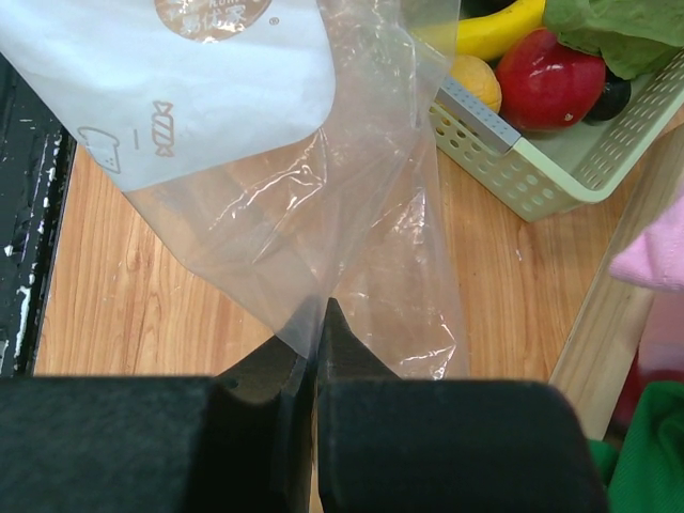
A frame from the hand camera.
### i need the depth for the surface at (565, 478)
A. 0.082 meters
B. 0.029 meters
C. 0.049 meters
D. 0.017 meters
B

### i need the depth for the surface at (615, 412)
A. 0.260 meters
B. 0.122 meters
A

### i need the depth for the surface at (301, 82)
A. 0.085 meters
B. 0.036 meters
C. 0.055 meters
A

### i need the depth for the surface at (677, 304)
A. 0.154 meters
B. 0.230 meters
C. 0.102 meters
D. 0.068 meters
B

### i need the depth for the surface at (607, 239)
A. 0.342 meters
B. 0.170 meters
A

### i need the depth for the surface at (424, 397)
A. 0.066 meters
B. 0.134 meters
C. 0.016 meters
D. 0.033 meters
D

